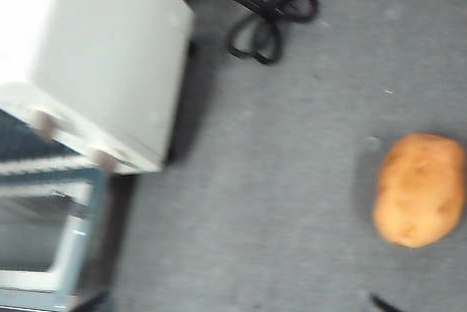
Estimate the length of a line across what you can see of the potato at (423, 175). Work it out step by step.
Physical size ≈ 8.9 cm
Edge pixels: (413, 247), (430, 134)
Size in pixels = √((430 − 413)² + (247 − 134)²) = 114 px
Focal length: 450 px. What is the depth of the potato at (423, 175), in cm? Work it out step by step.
Depth = focal length × physical size ÷ size in pixels = 450 × 8.9 ÷ 114 = 35.1 cm
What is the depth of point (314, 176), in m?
0.436
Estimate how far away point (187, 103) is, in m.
0.540
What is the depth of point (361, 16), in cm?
46.9
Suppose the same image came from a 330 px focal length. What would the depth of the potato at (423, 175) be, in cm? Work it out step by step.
Depth = focal length × physical size ÷ size in pixels = 330 × 8.9 ÷ 114 = 25.8 cm
